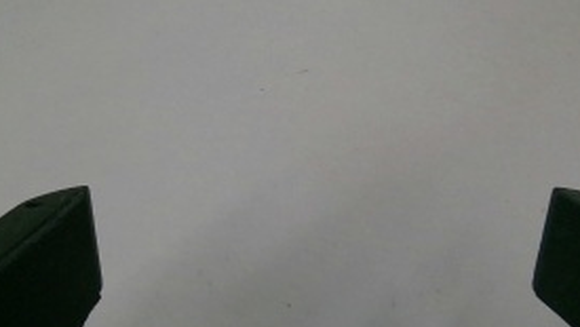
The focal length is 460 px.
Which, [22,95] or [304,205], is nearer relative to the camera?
[304,205]

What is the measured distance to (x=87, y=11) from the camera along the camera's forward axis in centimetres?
26.3

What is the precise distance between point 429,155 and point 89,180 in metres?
0.143

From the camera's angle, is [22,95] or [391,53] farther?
[22,95]

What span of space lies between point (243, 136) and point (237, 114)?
12 mm

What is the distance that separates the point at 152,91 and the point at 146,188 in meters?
0.054

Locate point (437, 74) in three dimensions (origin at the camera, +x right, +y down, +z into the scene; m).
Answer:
(0.064, -0.038, 0.202)

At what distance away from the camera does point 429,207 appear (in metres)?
0.168

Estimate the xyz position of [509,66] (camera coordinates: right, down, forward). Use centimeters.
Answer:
(9.3, -4.1, 20.0)

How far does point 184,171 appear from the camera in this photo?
19.2 cm

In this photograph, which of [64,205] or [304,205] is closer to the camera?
[64,205]

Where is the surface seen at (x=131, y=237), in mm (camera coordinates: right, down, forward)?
(-63, 29, 178)

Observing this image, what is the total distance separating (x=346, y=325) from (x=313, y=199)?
0.163 feet

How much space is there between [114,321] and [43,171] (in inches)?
3.28

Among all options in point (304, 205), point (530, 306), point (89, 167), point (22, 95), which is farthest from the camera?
point (22, 95)

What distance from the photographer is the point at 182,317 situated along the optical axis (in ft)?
0.516

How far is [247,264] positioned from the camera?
165 millimetres

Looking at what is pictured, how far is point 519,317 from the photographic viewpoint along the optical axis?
0.143 m

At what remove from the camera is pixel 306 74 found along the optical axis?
0.698ft

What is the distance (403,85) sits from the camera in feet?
0.661

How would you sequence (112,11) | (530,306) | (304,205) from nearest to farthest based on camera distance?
(530,306) < (304,205) < (112,11)

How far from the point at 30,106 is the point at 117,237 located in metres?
0.097

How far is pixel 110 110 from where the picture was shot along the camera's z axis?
21.8 centimetres
